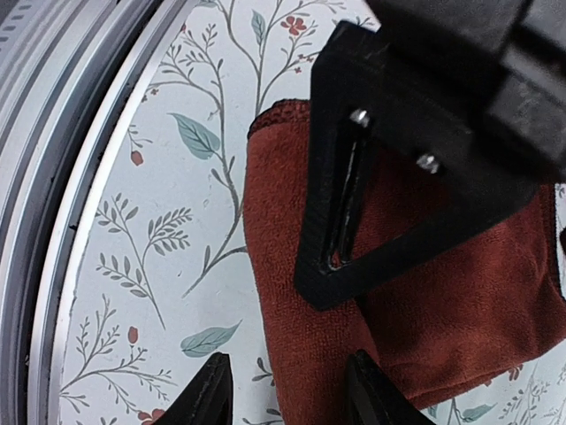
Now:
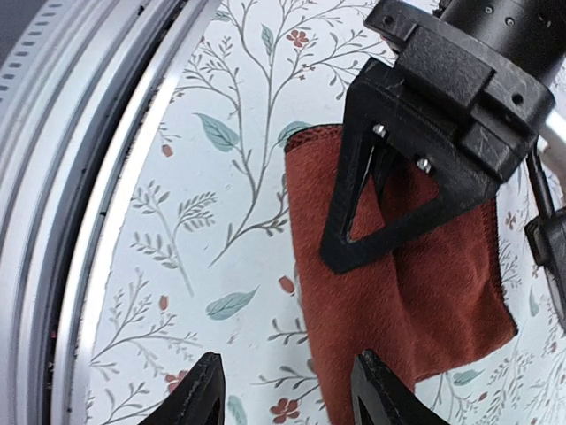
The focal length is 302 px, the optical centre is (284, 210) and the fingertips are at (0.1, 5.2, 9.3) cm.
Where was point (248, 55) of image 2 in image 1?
[236, 45]
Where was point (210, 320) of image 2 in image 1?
[186, 357]
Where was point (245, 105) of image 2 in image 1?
[229, 103]
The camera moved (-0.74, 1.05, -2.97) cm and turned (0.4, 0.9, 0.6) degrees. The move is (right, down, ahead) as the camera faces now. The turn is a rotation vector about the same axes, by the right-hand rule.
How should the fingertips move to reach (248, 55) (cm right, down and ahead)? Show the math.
Match in image 1: (236, 45)
Lens distortion: too large to triangulate
Estimated depth ≈ 18.5 cm
Right of the camera ≈ -2.4 cm
Down from the camera ≈ -10.4 cm
From the fingertips = (right, down, depth) − fingertips = (-2.4, -10.4, 18.5) − (0.1, 5.2, 9.3) = (-2.5, -15.6, 9.2) cm
Between the fingers? no
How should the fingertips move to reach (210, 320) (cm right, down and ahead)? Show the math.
Match in image 1: (186, 357)
Lens distortion: too large to triangulate
Estimated depth ≈ 15.5 cm
Right of the camera ≈ -4.0 cm
Down from the camera ≈ 6.1 cm
From the fingertips = (right, down, depth) − fingertips = (-4.0, 6.1, 15.5) − (0.1, 5.2, 9.3) = (-4.1, 0.9, 6.2) cm
Between the fingers? no
